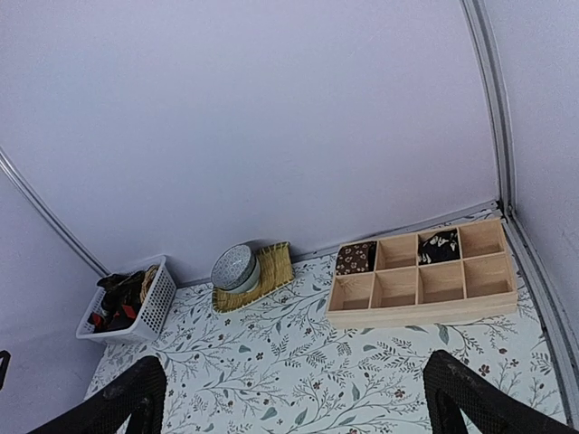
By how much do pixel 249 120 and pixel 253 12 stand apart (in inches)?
7.70

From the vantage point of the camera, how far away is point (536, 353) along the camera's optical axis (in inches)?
12.03

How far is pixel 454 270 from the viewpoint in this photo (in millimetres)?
443

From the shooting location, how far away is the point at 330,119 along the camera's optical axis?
20.32 inches

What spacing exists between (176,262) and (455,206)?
73.8 centimetres

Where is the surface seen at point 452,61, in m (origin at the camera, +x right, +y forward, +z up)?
(0.261, 0.410, 0.247)

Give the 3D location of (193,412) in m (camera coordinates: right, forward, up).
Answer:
(-0.194, 0.504, -0.392)

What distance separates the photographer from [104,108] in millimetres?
550

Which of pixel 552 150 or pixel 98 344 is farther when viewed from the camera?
pixel 98 344

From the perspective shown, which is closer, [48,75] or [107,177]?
[48,75]

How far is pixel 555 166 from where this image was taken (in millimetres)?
306

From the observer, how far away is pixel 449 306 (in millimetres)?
396

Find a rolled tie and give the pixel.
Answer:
[355, 258]

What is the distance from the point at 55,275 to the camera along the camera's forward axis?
778mm

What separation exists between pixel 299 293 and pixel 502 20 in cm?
60.4

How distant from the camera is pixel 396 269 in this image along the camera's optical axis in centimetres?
48.5

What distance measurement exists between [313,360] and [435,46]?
0.557 m

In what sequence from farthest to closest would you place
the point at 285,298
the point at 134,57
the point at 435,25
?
the point at 285,298 → the point at 134,57 → the point at 435,25
